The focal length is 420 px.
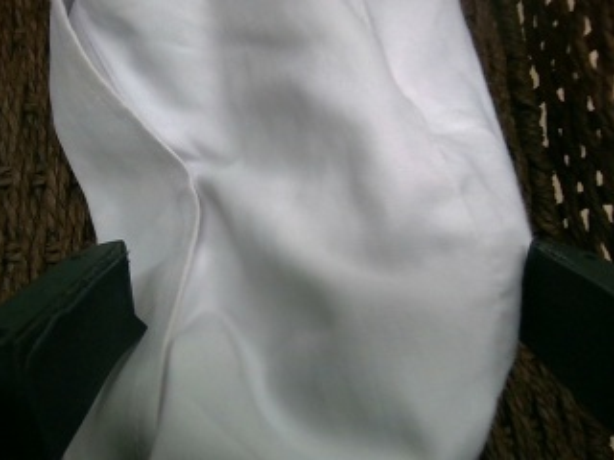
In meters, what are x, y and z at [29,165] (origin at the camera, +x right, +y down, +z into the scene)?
(-0.092, -0.021, 0.132)

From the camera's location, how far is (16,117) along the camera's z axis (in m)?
0.134

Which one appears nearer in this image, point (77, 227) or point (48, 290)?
point (48, 290)

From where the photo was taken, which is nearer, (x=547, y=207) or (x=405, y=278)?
(x=405, y=278)

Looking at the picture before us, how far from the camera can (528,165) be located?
0.180m

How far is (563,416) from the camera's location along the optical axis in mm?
156

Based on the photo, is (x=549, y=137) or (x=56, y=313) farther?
(x=549, y=137)

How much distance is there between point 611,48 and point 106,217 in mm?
175

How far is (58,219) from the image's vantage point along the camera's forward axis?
5.18 inches

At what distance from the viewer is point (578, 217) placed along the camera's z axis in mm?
165

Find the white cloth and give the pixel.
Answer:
(290, 221)

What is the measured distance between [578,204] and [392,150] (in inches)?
4.84

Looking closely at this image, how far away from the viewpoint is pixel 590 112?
0.156m

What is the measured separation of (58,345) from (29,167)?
97 mm

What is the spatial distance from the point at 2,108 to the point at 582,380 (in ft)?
0.578

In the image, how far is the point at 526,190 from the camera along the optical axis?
0.583 ft

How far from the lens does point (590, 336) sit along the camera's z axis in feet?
0.248

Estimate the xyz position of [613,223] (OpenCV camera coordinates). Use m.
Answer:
(0.106, -0.002, 0.150)
